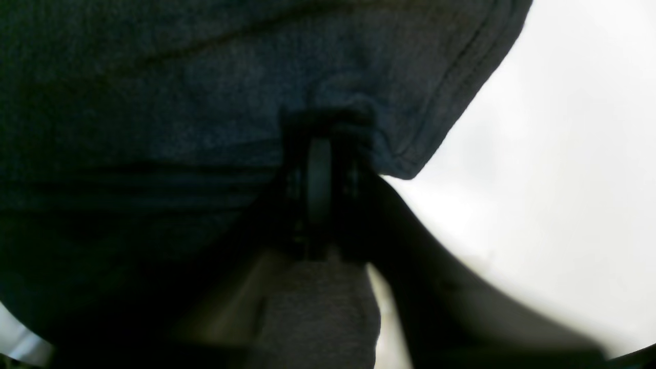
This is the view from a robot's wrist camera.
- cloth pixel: (205, 102)
